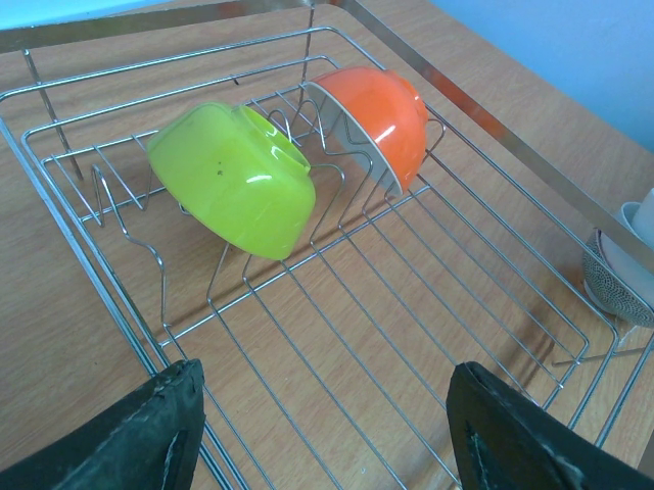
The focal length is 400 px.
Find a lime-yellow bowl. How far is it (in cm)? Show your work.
Position in the image: (237, 174)
Opposite edges: (177, 119), (300, 233)
Size in pixels = sqrt((300 - 177)^2 + (233 - 119)^2) = 168 px
True size ≈ 9.8 cm
Distance from the camera = focal length * true size / size in pixels = 400 * 9.8 / 168 = 23.3 cm
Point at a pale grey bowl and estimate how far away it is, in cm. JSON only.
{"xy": [605, 290], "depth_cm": 36.2}
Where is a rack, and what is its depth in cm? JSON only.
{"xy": [414, 285], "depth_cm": 34.8}
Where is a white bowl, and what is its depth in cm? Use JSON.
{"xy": [632, 273], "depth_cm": 33.6}
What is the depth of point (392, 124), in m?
0.284
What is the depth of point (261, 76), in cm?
45.5
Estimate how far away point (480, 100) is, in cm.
55.1
